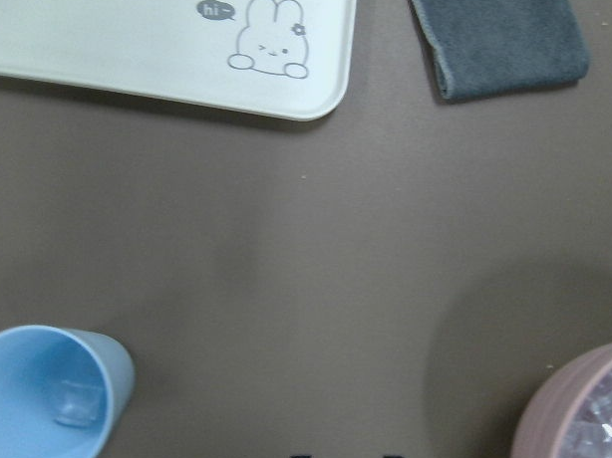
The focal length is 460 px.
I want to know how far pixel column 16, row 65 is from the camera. 326mm
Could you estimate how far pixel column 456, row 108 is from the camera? 356mm
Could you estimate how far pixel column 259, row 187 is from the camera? 332mm
